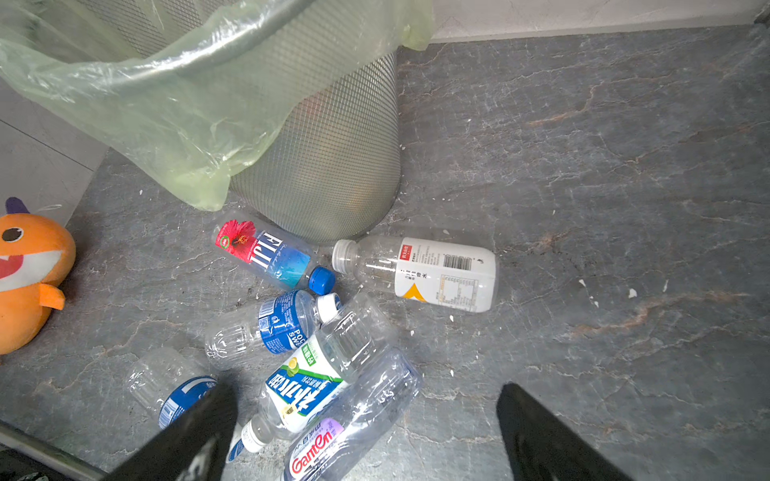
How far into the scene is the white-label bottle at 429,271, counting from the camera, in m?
0.285 m.

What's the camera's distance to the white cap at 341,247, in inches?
13.4 in.

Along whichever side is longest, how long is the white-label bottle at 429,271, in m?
0.189 m.

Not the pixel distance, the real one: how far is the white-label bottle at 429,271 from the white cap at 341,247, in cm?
11.6 cm.

